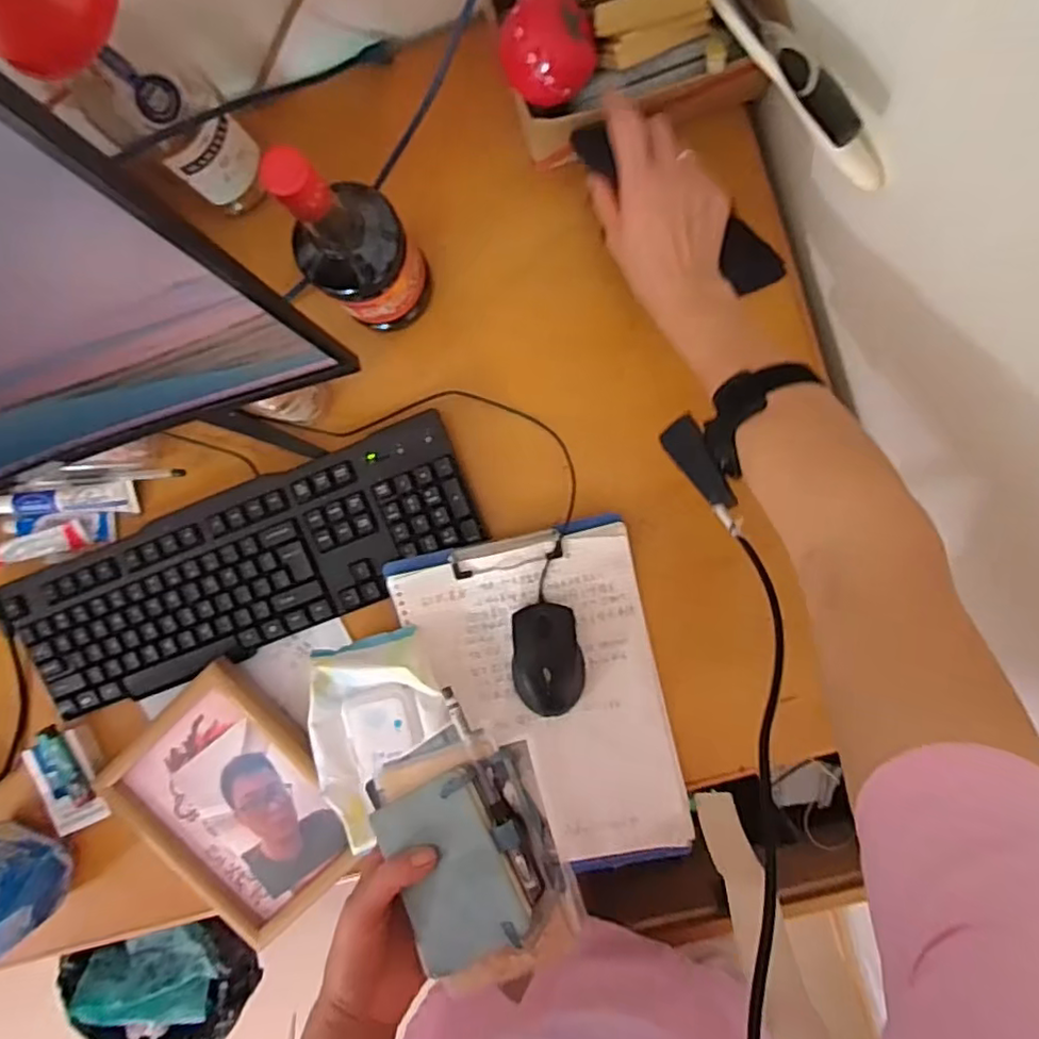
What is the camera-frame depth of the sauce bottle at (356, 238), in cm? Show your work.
Edge pixels: (286, 146), (402, 327)
Physical span parallel to the image plane ≈ 16.6 cm
Apparent span = sqrt((402 - 286)^2 + (327 - 146)^2) = 215 px
Focal length ≈ 660 px
Depth = focal length * physical span / apparent span = 660 * 16.6 / 215 = 51.0 cm
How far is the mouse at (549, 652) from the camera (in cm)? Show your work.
Edge pixels: (549, 601), (548, 717)
Physical span parallel to the image plane ≈ 10.3 cm
Apparent span = sqrt((549 - 548)^2 + (717 - 601)^2) = 116 px
Depth = focal length * physical span / apparent span = 660 * 10.3 / 116 = 58.6 cm
